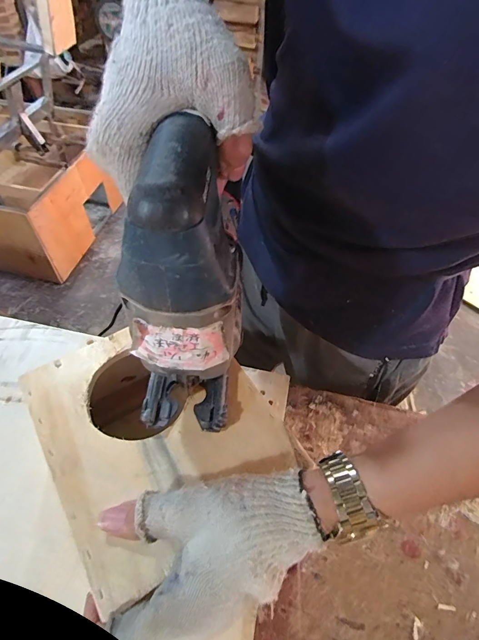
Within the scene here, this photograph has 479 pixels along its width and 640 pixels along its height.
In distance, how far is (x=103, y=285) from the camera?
1479 millimetres

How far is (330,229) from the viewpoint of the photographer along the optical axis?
29.3 centimetres

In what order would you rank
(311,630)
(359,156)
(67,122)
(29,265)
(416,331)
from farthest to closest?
(67,122) → (29,265) → (416,331) → (311,630) → (359,156)

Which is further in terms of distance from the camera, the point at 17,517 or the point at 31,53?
the point at 31,53

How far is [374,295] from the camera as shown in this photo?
1.172 ft

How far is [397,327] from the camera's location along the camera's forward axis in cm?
38.3

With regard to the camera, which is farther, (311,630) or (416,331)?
(416,331)

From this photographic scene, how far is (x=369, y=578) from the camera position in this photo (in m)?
0.330

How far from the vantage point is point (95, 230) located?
1.626 metres

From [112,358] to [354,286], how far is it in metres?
0.245

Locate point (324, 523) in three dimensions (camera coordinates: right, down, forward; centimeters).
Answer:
(5.0, 11.9, 20.7)

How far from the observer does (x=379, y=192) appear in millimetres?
214

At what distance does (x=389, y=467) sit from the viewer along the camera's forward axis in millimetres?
211

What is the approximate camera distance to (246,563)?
7.92 inches

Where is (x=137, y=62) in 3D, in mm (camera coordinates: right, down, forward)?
(-51, -128, 176)

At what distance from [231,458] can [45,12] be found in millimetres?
1623

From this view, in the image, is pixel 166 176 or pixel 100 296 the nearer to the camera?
pixel 166 176

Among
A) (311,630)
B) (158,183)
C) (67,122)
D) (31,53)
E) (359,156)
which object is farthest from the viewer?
(31,53)

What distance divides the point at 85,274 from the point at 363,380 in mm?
1349

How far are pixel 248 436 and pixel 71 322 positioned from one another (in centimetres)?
127.5

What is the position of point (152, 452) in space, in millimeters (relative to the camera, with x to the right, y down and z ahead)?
(-67, 101, 270)

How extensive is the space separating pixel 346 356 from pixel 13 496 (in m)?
0.389

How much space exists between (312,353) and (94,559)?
1.067 feet
